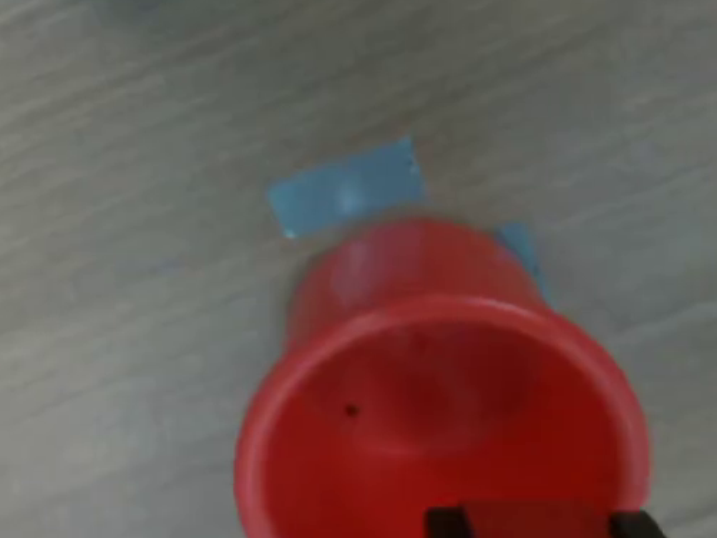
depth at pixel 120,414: 278 millimeters
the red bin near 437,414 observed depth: 274 millimeters
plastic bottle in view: no
